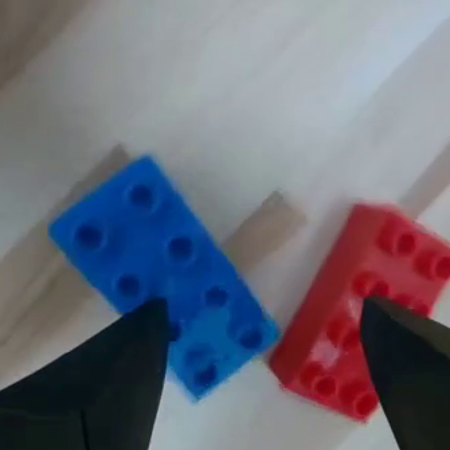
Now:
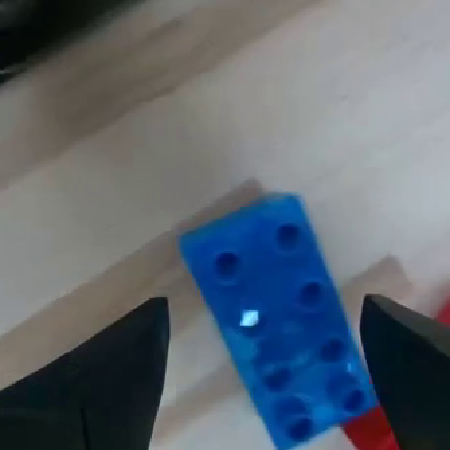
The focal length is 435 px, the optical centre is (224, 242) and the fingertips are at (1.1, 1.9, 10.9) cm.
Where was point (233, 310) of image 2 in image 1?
[111, 277]
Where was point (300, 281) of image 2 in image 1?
[166, 238]
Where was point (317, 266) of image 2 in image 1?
[184, 220]
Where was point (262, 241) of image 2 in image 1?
[122, 207]
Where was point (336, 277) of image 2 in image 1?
[216, 225]
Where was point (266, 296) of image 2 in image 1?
[139, 258]
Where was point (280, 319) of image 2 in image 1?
[157, 277]
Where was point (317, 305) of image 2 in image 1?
[191, 257]
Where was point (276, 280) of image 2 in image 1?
[144, 241]
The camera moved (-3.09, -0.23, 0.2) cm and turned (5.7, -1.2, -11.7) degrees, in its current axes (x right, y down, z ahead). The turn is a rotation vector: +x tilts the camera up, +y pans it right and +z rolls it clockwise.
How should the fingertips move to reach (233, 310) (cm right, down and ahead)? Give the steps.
In image 1: (111, 277)
Lens distortion: small
With the camera's turn undone = (111, 277) rotated by (-5.7, 1.2, 11.7) degrees = (110, 297)
Shift in x = 110 - 233 = -123 px
Pixels from centre = 110 - 224 = -114 px
Depth = (focal length * move right - pixels from centre * move ahead) / shift = (435 * (-3.09) - (-114) * 0.2) / (-123) = (-1344.15 - (-22.8)) / (-123) = -1321.35 / (-123) = 10.7 cm
Right of the camera = (x - centre x) * depth / focal length = (233 - 224) * 10.7 / 435 = 0.2 cm
Down from the camera = (y - centre y) * depth / focal length = (310 - 242) * 10.7 / 435 = 1.7 cm
From the fingertips = (right, down, depth) - fingertips = (0.2, 1.7, 10.7) - (1.1, 1.9, 10.9) = (-0.9, -0.2, -0.2) cm
Between the fingers? yes
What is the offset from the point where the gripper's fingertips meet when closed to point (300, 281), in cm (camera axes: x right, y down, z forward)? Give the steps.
In image 1: (166, 238)
Lens distortion: small
With the camera's turn undone = (166, 238) rotated by (-5.7, 1.2, 11.7) degrees = (173, 270)
Shift in x = 173 - 300 = -127 px
Pixels from centre = 173 - 224 = -51 px
Depth = (focal length * move right - pixels from centre * move ahead) / shift = (435 * (-3.09) - (-51) * 0.2) / (-127) = (-1344.15 - (-10.2)) / (-127) = -1333.95 / (-127) = 10.5 cm
Right of the camera = (x - centre x) * depth / focal length = (300 - 224) * 10.5 / 435 = 1.8 cm
Down from the camera = (y - centre y) * depth / focal length = (281 - 242) * 10.5 / 435 = 0.9 cm
From the fingertips = (right, down, depth) - fingertips = (1.8, 0.9, 10.5) - (1.1, 1.9, 10.9) = (0.7, -1.0, -0.4) cm
Between the fingers? yes
